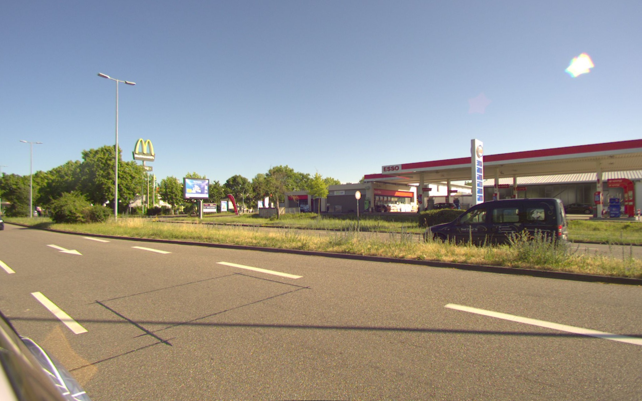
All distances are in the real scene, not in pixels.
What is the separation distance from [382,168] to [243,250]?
2982 cm

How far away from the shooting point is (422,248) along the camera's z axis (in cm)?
886

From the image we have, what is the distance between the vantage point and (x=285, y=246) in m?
10.9

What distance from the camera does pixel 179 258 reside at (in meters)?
10.2

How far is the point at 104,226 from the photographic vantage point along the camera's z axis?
2173 centimetres

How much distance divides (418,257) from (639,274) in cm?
405

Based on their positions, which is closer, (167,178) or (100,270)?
(100,270)

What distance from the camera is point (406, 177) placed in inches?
1599

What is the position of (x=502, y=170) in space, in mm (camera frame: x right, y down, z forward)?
(20430, -3047, 36600)

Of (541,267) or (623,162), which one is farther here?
(623,162)

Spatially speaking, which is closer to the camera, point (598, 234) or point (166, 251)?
point (598, 234)

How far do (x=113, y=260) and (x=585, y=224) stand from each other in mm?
13208

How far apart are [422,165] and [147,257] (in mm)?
30708

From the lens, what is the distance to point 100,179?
74.7m

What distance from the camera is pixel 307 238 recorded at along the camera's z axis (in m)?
12.0

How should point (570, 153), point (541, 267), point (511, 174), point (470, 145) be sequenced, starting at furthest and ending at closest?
point (511, 174) → point (570, 153) → point (470, 145) → point (541, 267)

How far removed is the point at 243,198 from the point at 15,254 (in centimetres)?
5460

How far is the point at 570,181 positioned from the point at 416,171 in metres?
25.9

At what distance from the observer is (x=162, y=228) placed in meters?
18.4

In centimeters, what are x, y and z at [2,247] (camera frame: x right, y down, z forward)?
(-1289, 194, 1372)

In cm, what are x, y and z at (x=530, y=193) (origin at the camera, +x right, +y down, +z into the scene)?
(3138, -76, 4880)

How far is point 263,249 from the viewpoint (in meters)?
10.9

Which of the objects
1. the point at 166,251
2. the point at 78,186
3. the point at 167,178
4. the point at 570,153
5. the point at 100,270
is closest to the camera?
the point at 100,270
